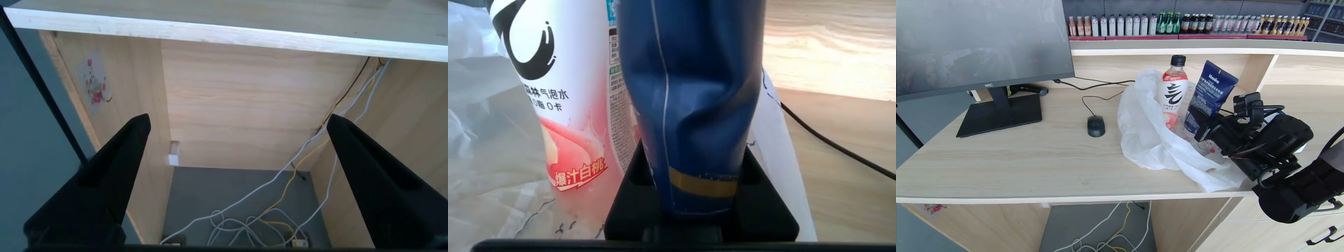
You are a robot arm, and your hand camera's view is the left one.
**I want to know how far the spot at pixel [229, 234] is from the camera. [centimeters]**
Roughly 100.8 cm from the viewpoint.

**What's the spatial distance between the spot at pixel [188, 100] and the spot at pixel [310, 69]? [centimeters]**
Somewhere around 44.0 cm.

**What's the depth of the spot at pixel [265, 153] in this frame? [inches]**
Its depth is about 43.9 in.

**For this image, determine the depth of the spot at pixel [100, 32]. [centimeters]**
I'd estimate 24.1 cm.

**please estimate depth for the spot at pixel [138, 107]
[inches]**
That's 21.7 in.

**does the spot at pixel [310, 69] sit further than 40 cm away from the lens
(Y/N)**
Y

